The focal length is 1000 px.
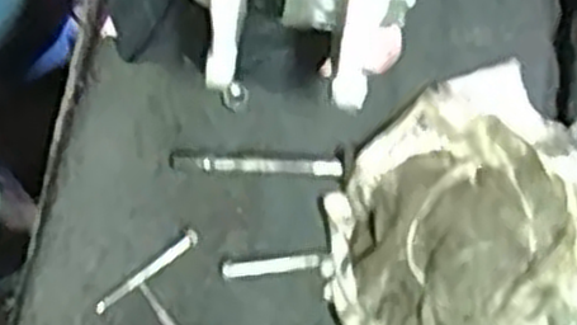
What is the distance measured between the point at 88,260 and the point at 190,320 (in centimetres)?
6.5

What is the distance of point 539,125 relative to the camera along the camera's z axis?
0.561 m

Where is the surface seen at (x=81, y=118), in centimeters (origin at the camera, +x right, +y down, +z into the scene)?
(-11.7, -2.5, 56.5)

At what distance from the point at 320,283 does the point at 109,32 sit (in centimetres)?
18.6

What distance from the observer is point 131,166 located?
1.841 feet

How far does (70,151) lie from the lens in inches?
22.02

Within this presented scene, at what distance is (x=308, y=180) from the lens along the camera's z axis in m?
0.561

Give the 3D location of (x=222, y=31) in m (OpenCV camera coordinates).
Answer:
(-0.033, -0.065, 0.495)

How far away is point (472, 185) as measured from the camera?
545 mm

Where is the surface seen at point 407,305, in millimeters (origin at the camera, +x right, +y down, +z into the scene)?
(64, 76, 536)

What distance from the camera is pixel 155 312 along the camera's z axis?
0.543m

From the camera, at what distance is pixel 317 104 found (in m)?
0.572

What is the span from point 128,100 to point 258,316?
14.2 cm

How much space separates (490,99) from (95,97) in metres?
0.225

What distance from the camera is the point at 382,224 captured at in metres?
0.542

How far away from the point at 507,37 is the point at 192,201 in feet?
0.677

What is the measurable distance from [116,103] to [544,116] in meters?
0.245

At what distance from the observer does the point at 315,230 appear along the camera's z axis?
1.828 ft
